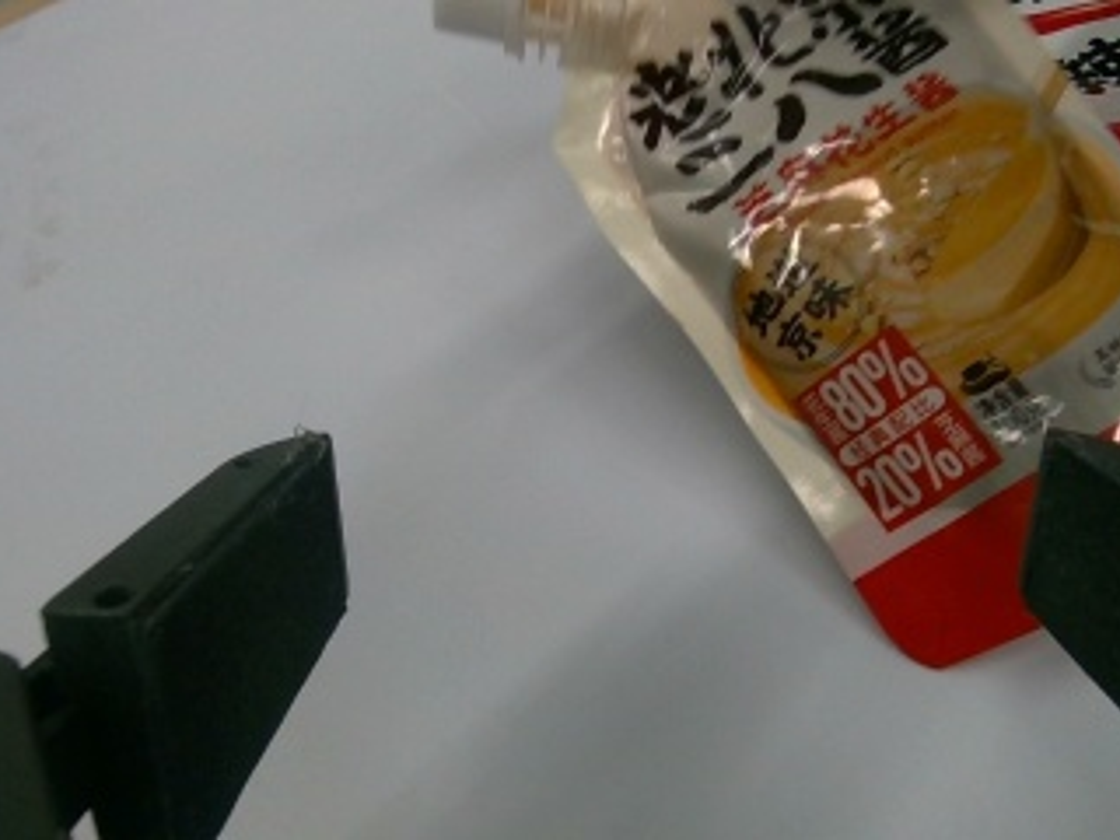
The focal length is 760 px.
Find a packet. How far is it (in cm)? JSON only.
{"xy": [890, 222], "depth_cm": 14.6}
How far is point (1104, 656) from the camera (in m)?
0.083
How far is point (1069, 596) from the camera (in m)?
0.088
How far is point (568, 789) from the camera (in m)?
0.131
